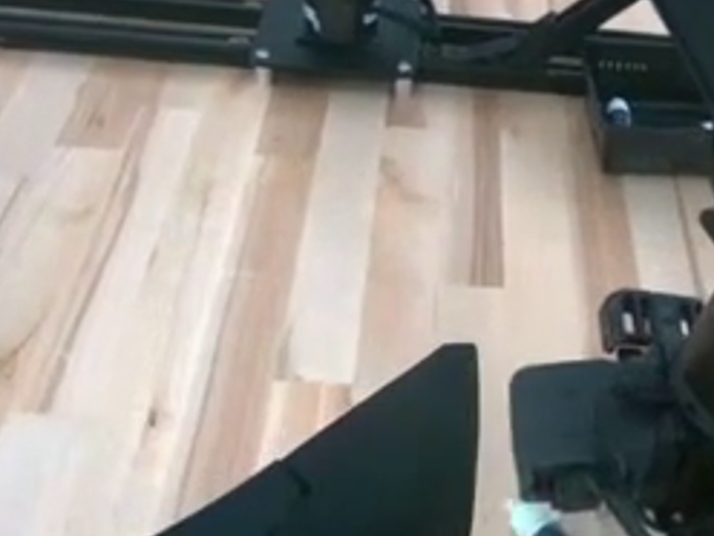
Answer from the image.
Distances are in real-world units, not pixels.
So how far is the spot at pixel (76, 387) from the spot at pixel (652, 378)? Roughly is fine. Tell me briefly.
Straight line: 32 cm.
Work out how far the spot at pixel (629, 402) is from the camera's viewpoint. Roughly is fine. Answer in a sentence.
I'd say 37 cm.
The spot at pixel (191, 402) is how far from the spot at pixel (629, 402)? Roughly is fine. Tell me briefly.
roughly 26 cm
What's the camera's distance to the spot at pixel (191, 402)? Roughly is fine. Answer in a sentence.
The spot at pixel (191, 402) sits about 54 cm away.
